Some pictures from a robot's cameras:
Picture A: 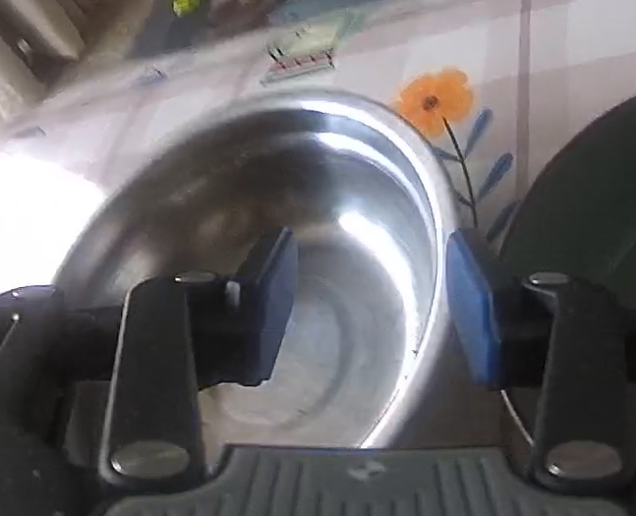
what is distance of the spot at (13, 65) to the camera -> around 151.2 centimetres
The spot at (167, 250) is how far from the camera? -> around 28.0 centimetres
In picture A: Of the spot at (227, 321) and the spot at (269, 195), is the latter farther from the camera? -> yes
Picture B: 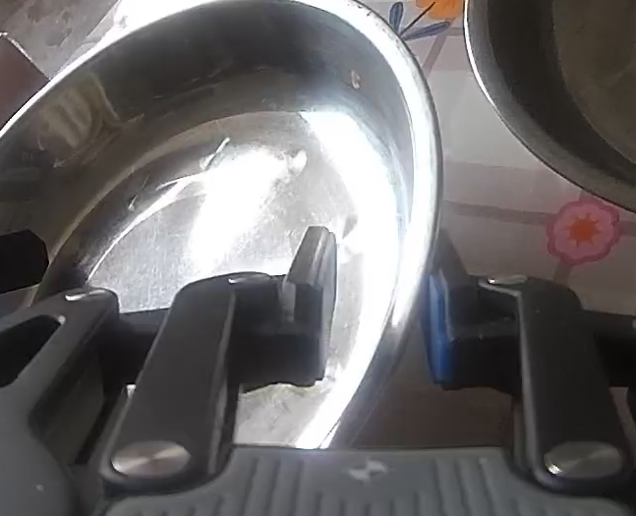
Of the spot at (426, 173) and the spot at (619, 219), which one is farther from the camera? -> the spot at (619, 219)
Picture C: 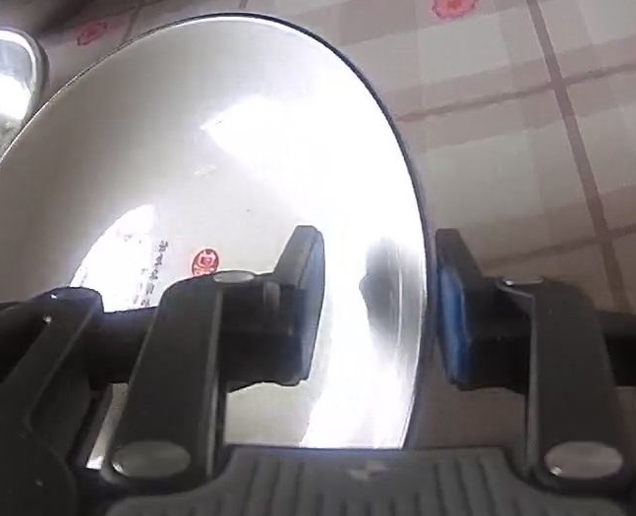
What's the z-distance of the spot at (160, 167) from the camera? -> around 21.1 centimetres
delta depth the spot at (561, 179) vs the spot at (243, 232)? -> around 4.7 centimetres
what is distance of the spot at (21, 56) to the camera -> around 35.1 centimetres
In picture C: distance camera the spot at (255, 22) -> around 17.9 centimetres
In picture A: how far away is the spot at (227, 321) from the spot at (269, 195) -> around 17.6 centimetres
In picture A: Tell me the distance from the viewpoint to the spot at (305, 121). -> around 25.1 centimetres
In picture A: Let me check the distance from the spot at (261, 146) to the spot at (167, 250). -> around 5.5 centimetres
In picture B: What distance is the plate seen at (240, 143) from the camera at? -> around 21.1 centimetres
